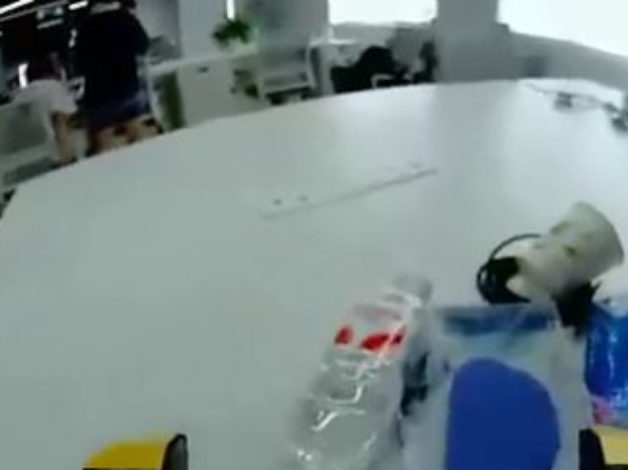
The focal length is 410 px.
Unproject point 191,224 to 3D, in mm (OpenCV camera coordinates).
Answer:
(-162, -15, 528)

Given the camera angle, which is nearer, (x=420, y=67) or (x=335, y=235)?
(x=335, y=235)

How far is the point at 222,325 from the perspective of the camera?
0.351 metres

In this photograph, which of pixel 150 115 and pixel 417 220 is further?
pixel 150 115

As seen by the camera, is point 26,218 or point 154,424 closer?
point 154,424

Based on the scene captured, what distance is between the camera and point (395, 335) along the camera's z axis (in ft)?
0.811

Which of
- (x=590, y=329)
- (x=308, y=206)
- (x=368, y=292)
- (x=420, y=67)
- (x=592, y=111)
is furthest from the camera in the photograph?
(x=420, y=67)

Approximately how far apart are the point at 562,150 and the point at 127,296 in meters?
0.762

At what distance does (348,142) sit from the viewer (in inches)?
29.44

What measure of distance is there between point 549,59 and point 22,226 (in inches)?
110.08

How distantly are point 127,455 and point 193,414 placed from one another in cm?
19.9

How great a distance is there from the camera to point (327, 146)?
73.9 cm

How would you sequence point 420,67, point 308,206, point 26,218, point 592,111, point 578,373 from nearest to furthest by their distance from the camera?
point 578,373
point 308,206
point 26,218
point 592,111
point 420,67

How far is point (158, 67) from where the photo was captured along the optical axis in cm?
281.1

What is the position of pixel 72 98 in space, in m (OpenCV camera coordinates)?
(-1.525, -0.860, 2.156)

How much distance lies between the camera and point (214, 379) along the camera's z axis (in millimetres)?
298

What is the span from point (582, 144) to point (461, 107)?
0.332m

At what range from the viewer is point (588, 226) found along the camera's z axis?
0.963 ft

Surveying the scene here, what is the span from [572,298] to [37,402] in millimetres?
480

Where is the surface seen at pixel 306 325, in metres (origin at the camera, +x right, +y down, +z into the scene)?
(-0.007, 0.076, 0.342)

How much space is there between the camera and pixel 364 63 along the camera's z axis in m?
2.586

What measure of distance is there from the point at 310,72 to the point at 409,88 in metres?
2.296

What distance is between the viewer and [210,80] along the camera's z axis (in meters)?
2.954
